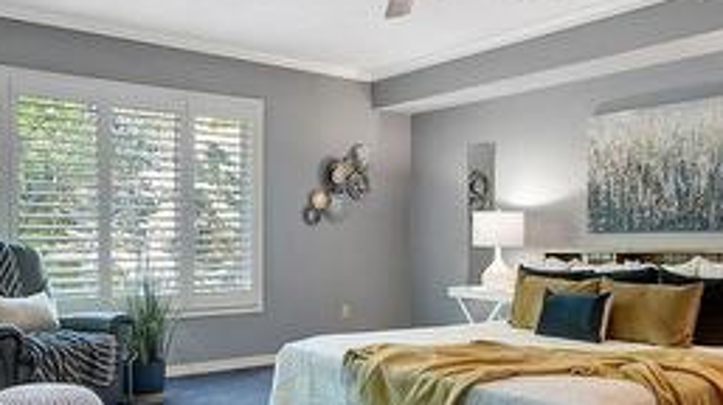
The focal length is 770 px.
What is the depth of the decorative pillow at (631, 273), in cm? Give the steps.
Edge pixels: (600, 275), (659, 275)
Actual span ≈ 34.6 cm
Span in the image = 659 - 600 = 59 px
Depth = focal length * actual span / span in the image = 770 * 34.6 / 59 = 451.6 cm
